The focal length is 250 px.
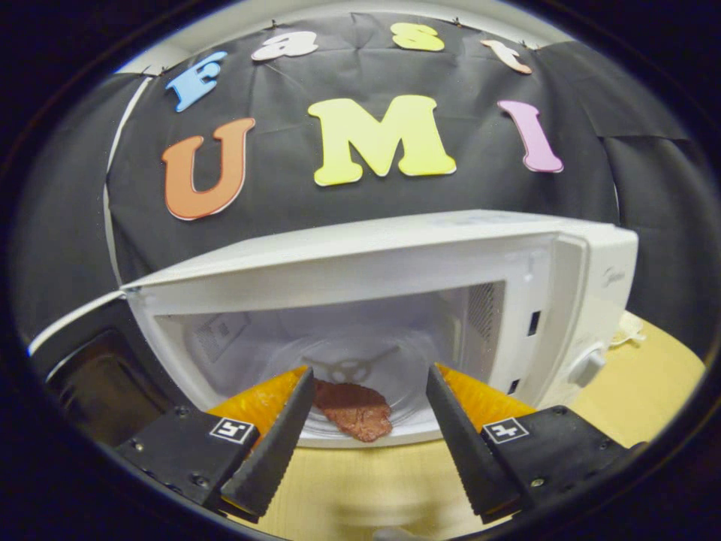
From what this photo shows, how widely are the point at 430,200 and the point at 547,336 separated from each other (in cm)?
50.8

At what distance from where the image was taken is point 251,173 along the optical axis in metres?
0.54

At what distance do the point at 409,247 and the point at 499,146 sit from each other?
0.67m

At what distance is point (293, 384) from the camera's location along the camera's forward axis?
0.12m

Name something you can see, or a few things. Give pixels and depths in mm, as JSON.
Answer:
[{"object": "white microwave oven", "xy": [405, 255], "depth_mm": 118}]

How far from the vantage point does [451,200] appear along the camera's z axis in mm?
563

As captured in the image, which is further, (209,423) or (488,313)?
(488,313)

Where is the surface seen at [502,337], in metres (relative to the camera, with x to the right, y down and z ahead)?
(0.103, 0.054, 0.145)

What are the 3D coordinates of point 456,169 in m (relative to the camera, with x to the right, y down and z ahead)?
(0.251, -0.305, 0.548)

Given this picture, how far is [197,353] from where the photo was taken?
0.598ft

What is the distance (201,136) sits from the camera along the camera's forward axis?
48.4 cm

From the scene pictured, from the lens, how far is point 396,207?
577 millimetres

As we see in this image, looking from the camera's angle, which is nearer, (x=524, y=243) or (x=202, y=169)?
(x=524, y=243)

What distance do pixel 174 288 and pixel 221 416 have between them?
10.2 centimetres

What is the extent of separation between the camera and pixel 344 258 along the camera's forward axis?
0.12 meters

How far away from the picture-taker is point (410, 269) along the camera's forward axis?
12.0 centimetres

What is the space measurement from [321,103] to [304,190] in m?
0.31

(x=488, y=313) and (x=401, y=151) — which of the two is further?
(x=401, y=151)
